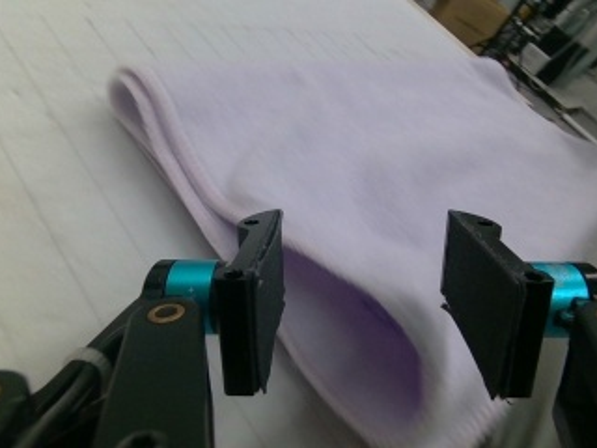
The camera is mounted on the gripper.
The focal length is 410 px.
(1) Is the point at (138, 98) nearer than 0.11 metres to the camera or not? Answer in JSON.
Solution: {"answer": false}
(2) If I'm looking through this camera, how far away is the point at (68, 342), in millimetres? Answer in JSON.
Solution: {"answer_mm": 114}
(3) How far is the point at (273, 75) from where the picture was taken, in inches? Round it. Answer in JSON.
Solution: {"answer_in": 9}
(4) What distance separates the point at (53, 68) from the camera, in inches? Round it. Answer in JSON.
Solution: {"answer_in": 7}
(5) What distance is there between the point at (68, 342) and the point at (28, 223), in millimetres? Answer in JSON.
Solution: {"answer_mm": 42}
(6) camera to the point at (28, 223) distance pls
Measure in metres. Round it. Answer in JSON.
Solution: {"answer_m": 0.13}
